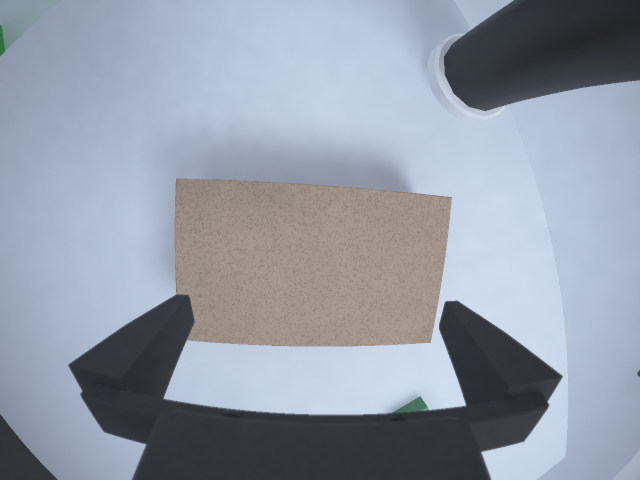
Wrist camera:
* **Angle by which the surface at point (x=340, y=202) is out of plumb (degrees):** 90°
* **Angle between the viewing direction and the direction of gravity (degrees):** 12°
